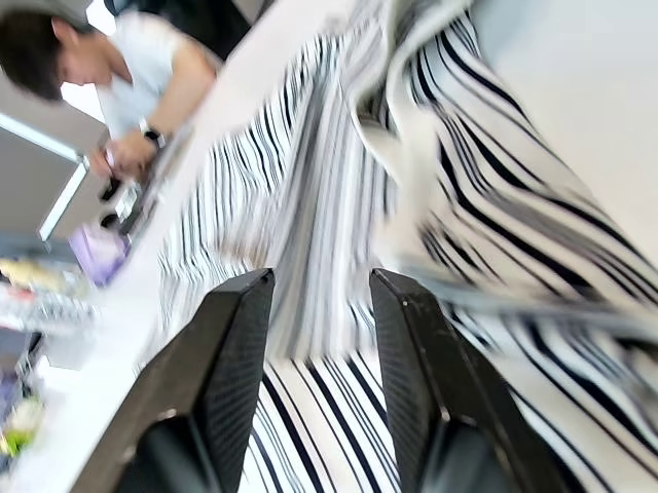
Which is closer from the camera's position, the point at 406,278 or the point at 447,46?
the point at 406,278

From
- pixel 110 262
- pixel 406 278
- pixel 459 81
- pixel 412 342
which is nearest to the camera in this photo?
pixel 412 342

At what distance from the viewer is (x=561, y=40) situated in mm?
151

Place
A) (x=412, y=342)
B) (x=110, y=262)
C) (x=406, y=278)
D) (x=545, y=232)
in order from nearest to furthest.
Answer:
(x=412, y=342) → (x=406, y=278) → (x=545, y=232) → (x=110, y=262)

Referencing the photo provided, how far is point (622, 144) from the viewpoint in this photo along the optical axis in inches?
4.51

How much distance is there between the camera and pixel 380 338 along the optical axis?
0.088 meters

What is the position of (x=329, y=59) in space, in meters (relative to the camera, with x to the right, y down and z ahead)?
(-0.002, -0.205, 0.311)

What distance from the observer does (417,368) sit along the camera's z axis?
0.061m

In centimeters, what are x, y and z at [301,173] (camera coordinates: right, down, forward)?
(-2.6, -7.8, 26.6)

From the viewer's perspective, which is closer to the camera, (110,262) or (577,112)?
(577,112)

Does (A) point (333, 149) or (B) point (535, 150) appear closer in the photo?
(B) point (535, 150)

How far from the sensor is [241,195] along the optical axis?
329 mm

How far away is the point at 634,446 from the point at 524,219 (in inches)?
3.12

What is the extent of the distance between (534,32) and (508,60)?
0.019 metres

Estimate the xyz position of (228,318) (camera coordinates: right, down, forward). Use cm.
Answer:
(-2.2, 1.2, 6.7)

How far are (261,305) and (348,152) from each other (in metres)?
0.177

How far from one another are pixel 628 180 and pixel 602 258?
0.104 feet

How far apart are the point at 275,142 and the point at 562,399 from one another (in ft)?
1.014

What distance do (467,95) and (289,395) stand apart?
0.191 meters

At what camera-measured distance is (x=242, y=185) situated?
33.6 cm

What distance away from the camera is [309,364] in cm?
17.0

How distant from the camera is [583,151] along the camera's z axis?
122mm

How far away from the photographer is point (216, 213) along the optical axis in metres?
0.351
